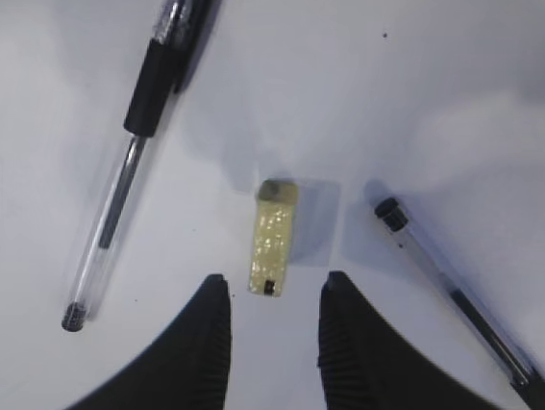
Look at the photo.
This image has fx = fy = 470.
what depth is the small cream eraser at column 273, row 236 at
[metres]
Maybe 0.146 m.
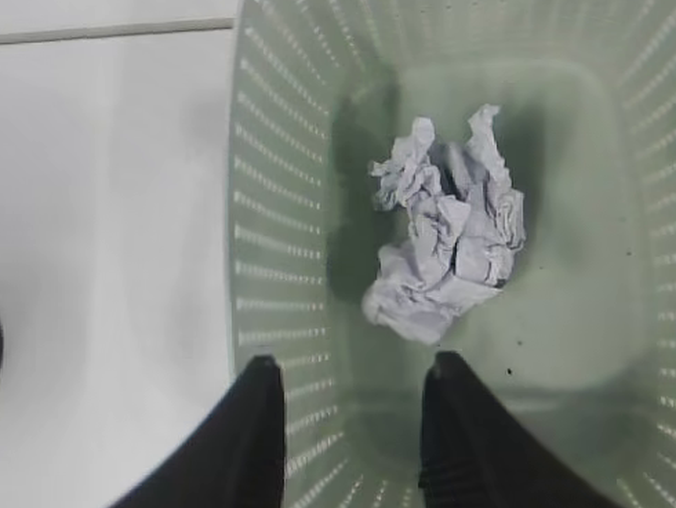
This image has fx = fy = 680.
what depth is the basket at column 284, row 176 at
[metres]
Maybe 0.254 m.
